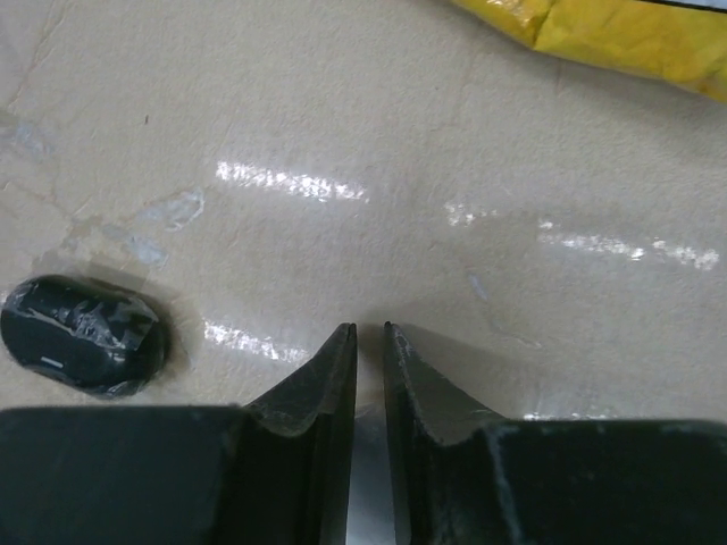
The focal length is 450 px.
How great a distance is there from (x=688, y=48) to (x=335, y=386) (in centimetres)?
10.5

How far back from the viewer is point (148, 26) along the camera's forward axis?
0.553 feet

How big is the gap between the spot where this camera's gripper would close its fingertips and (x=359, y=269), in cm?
2.2

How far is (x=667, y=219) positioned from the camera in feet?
0.425

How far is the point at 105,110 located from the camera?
0.577 feet

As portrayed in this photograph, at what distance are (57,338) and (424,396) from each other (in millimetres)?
142

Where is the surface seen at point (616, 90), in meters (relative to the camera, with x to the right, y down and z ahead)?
(0.072, -0.056, 0.131)

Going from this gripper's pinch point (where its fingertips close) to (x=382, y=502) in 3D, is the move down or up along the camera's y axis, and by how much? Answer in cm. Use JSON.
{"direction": "down", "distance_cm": 6.1}

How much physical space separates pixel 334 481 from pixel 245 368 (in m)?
0.098

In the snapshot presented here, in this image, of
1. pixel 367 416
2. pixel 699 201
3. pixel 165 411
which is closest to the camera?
pixel 165 411

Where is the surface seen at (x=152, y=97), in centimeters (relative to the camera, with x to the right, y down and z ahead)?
(-8.4, -7.0, 17.0)

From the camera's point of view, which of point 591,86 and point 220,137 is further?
point 220,137

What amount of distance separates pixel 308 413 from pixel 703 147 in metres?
0.132

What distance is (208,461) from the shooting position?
0.031m

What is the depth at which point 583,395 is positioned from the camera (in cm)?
13.8

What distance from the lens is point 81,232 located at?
0.598 feet

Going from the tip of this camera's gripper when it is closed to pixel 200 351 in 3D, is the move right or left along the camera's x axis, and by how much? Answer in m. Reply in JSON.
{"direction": "left", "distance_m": 0.065}

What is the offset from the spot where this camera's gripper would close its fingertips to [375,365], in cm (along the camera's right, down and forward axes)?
(0.2, 1.2, 0.5)

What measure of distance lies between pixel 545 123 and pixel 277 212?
0.307 feet

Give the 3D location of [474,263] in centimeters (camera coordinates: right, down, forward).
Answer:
(3.3, -0.5, 14.4)

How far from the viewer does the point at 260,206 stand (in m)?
0.162

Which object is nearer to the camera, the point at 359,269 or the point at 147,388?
the point at 359,269

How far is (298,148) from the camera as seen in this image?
0.157 metres

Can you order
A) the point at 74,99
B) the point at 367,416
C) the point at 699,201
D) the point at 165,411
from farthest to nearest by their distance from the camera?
1. the point at 74,99
2. the point at 367,416
3. the point at 699,201
4. the point at 165,411

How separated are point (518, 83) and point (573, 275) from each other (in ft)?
0.202

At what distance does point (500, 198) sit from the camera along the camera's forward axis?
14.1 centimetres
